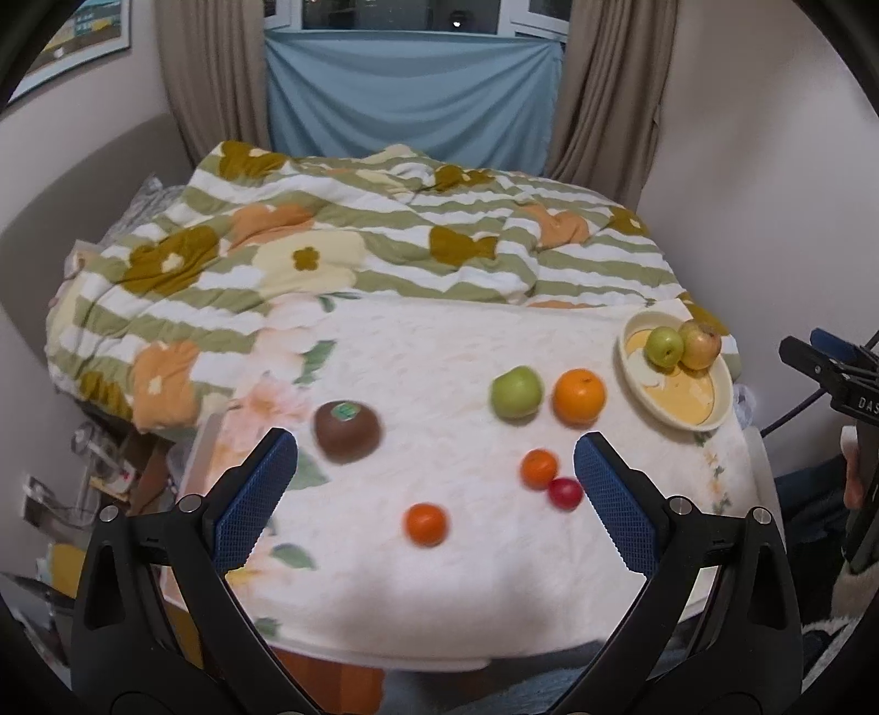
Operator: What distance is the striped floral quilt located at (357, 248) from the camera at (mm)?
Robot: roughly 777 millimetres
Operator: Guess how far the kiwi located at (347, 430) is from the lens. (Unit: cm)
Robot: roughly 28.0 centimetres
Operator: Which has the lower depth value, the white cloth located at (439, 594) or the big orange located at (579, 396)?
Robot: the white cloth
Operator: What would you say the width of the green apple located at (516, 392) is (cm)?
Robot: roughly 5.7 centimetres
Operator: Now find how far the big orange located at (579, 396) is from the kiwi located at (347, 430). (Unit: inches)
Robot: roughly 8.8 inches
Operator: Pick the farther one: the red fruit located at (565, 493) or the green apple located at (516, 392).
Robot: the green apple
